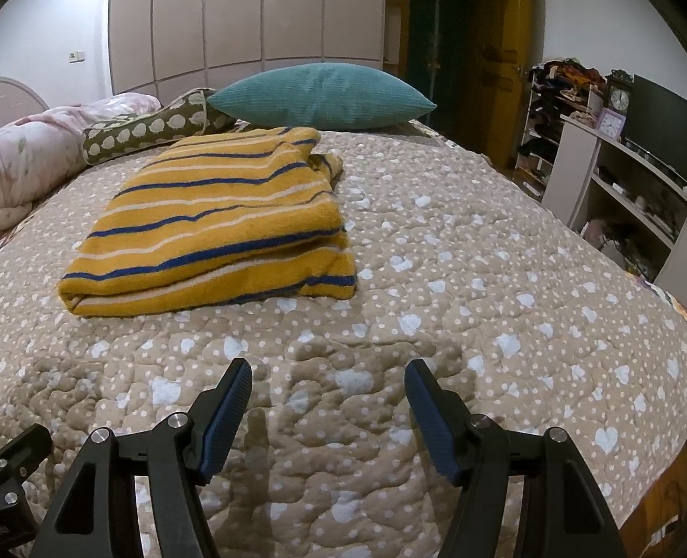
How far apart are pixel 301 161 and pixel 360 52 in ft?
6.971

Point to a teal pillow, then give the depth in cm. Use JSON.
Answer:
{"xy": [324, 94], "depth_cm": 45.2}

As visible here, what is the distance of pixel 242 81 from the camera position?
0.442 metres

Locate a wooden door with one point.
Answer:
[487, 60]

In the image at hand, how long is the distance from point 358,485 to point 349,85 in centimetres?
56.8

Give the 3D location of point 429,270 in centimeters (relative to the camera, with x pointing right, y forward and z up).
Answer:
(6.1, 19.8, 0.6)

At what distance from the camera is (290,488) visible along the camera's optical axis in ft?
0.305

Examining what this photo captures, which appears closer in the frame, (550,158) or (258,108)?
(258,108)

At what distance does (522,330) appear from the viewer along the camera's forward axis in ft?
0.517

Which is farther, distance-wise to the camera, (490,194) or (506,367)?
(490,194)

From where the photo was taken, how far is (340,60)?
5.417ft

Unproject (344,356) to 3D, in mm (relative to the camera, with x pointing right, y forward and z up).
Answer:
(1, 144, -40)

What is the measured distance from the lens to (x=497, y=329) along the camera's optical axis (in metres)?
0.158

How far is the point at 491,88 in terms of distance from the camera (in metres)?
2.040

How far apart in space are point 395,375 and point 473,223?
18.1 centimetres

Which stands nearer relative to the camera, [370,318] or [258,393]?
[258,393]

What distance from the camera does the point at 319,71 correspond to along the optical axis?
1.510 feet

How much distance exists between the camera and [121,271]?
0.143m

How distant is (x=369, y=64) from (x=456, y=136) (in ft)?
5.105
